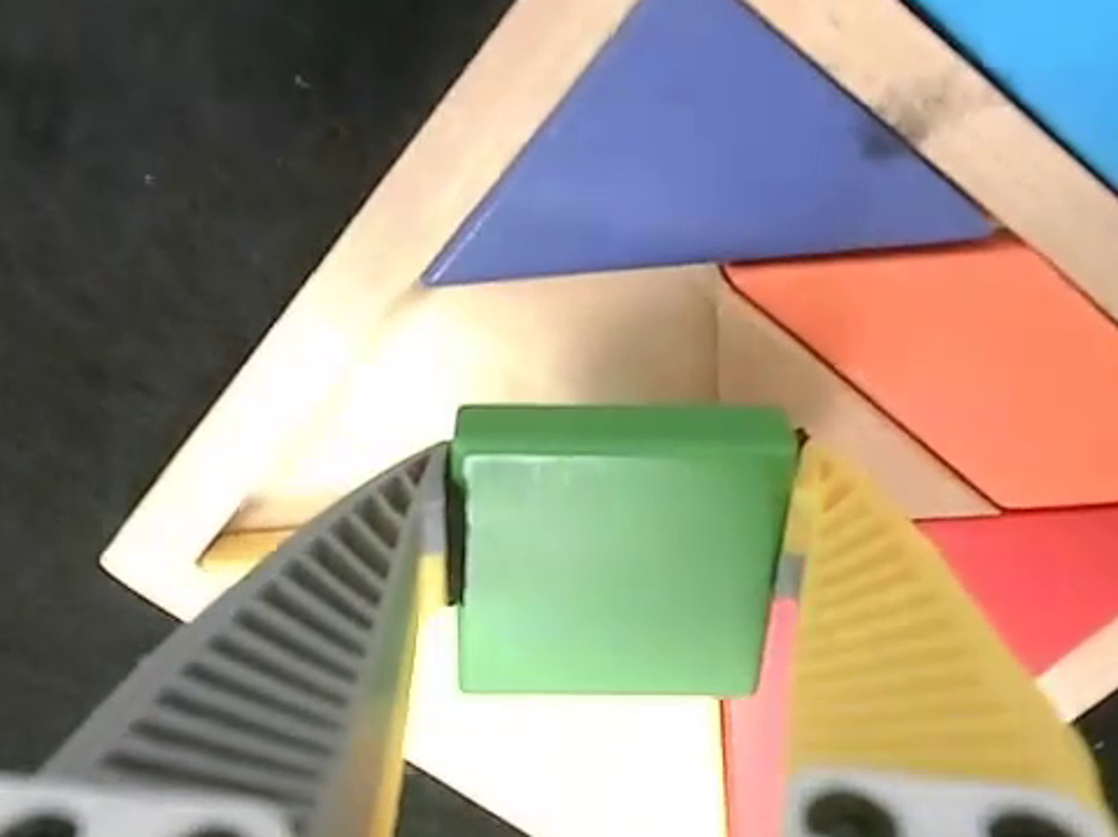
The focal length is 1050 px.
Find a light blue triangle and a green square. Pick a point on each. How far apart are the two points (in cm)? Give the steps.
Light blue triangle: pixel (1102, 31), depth ≈ 11.5 cm
Green square: pixel (624, 524), depth ≈ 11.4 cm
Gap in the image plane ≈ 7.4 cm
Depth gap = 11.5 - 11.4 = 0.1 cm
Distance = √(gap in the image plane² + depth gap²) = √(7.4² + 0.1²) = 7.4 cm
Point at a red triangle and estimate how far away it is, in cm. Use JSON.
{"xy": [1051, 573], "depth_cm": 14.1}
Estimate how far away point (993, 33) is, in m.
0.115
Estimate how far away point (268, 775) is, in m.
0.079
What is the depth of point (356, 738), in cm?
8.5
